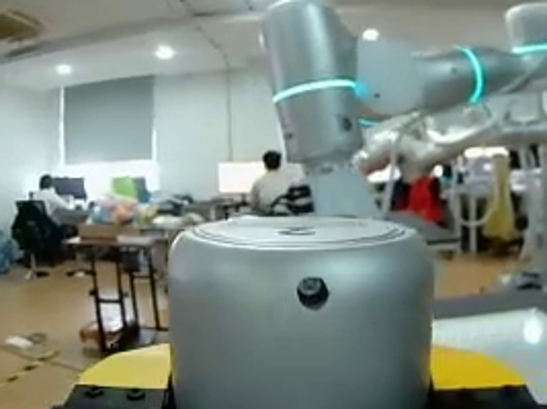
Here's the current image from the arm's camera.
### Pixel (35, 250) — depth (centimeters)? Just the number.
458.6

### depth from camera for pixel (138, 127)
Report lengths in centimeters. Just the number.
521.0

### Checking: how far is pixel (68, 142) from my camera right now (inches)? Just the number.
208.0

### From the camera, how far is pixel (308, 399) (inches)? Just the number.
2.7

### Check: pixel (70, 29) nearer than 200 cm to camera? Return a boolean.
false

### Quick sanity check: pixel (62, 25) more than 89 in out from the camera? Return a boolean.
true

